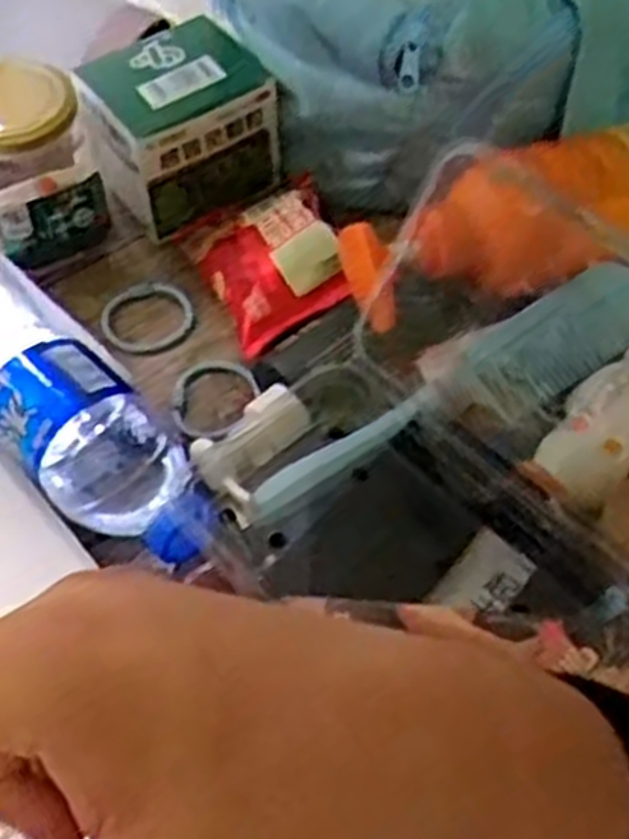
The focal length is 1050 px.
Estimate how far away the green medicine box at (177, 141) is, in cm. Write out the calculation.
Opposite edges: (98, 162), (276, 88)
Actual span ≈ 10.8 cm
Span in the image = √((276 - 98)² + (162 - 88)²) = 193 px
Depth = focal length · actual span / span in the image = 1050 · 10.8 / 193 = 58.8 cm
